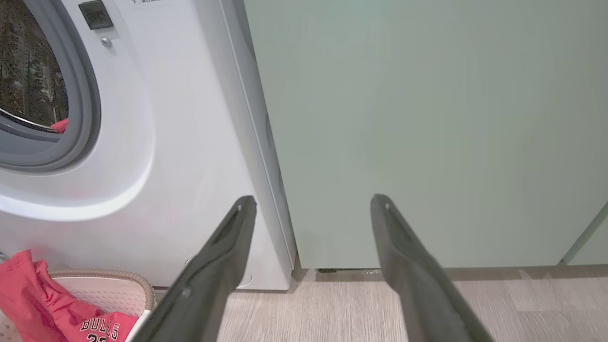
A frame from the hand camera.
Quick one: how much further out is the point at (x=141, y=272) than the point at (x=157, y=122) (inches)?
8.8 inches
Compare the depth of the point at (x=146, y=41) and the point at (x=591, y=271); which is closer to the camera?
the point at (x=146, y=41)
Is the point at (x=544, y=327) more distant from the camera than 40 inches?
no
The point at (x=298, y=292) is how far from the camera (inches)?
22.3 inches
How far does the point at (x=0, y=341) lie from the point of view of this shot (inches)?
17.7 inches
